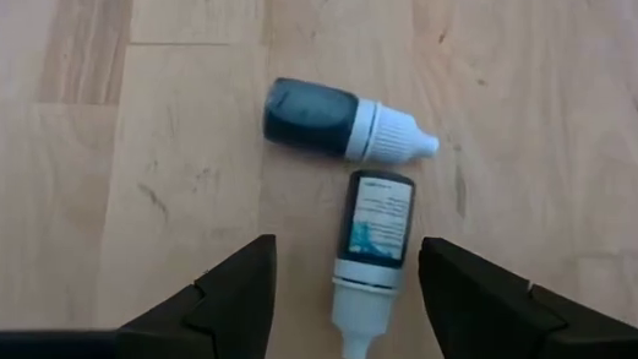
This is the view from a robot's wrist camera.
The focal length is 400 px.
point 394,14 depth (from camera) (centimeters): 13.4
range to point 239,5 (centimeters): 13.4
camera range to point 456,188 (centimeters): 12.2
